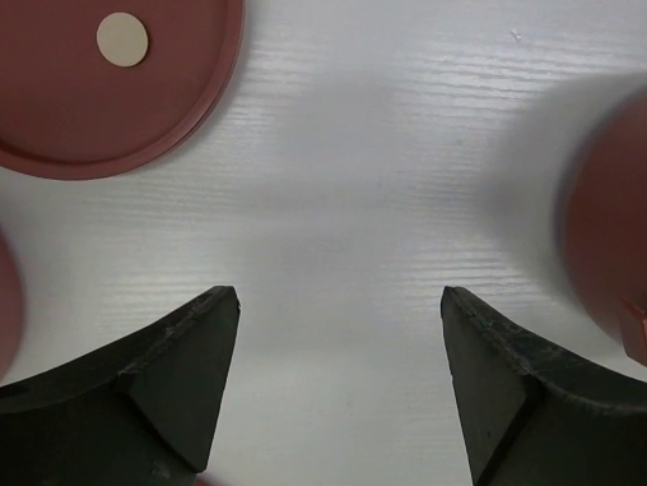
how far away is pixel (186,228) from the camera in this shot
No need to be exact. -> Roughly 240 mm
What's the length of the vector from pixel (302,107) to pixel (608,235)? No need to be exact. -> Roughly 141 mm
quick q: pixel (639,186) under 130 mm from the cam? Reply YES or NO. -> NO
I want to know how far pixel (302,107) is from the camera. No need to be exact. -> Roughly 227 mm
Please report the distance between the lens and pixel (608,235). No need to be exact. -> Roughly 190 mm
